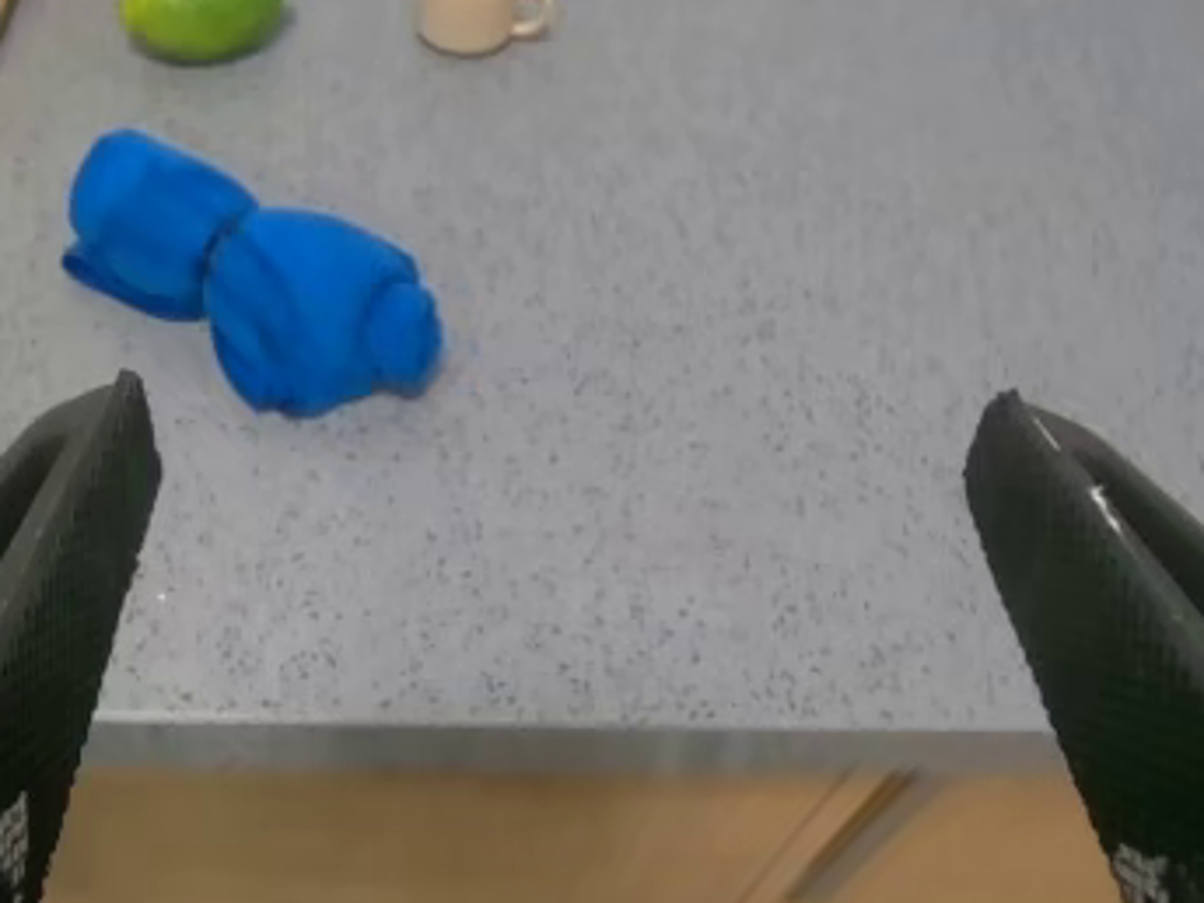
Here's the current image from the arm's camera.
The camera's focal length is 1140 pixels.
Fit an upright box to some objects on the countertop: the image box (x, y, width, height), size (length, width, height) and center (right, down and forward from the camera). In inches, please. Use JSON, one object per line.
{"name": "blue cloth", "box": [63, 130, 378, 286], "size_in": [6.5, 2.6, 2.1], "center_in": [-5.7, -2.5, 17.9]}

